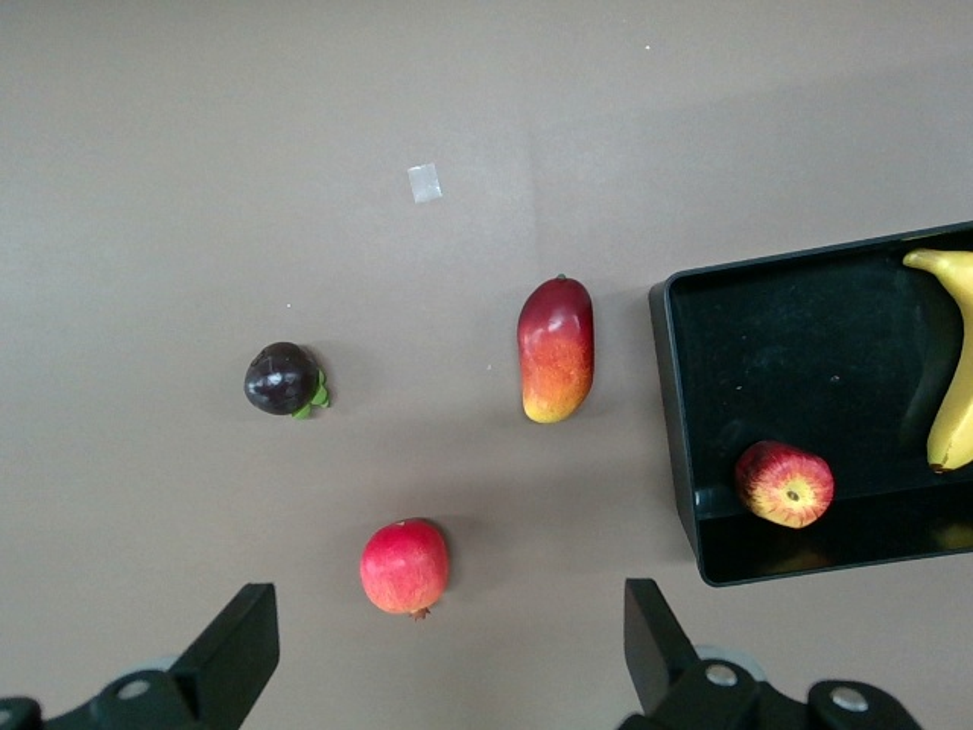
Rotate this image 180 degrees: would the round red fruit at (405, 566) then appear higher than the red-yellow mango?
yes

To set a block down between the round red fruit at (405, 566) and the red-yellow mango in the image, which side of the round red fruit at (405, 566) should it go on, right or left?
right

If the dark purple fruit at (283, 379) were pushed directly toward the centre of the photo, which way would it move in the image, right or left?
right

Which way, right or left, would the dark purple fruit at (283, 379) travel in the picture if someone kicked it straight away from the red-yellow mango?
left

